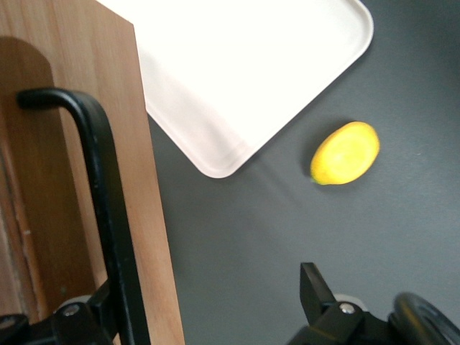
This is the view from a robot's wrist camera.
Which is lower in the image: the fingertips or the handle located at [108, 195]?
The fingertips.

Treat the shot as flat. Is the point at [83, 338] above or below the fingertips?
Below.

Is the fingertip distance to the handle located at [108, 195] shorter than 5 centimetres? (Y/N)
N.

